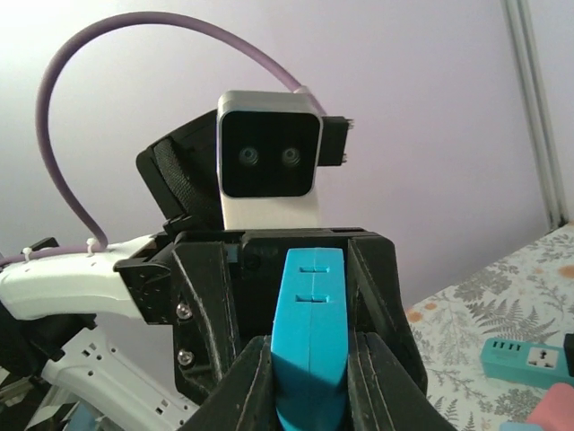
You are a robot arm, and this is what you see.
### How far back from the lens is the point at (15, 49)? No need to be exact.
Approximately 58 centimetres

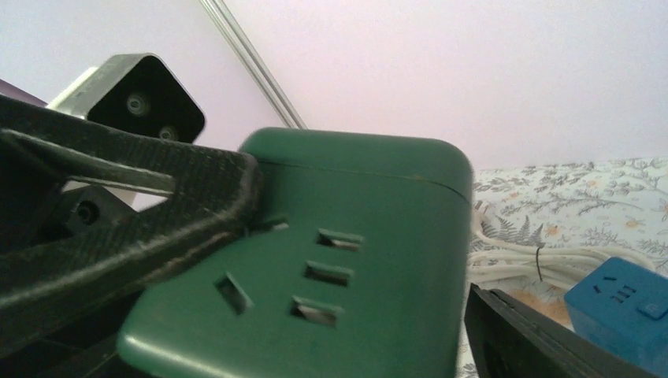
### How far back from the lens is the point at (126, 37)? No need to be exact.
Approximately 59 centimetres

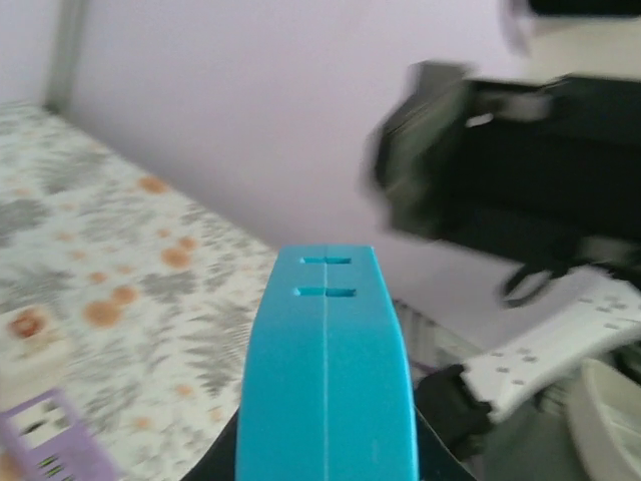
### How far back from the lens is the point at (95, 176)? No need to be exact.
Approximately 67 centimetres

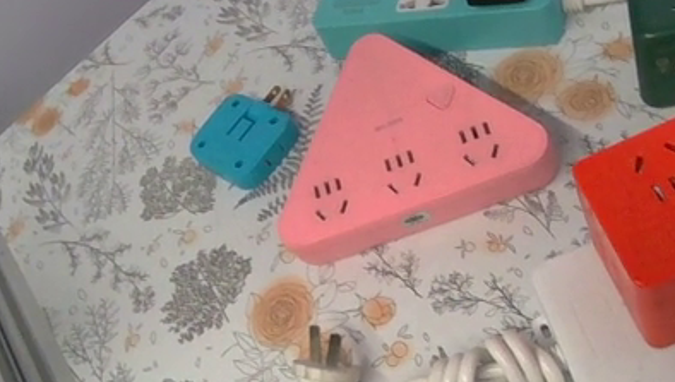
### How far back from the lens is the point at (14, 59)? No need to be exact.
Approximately 67 centimetres

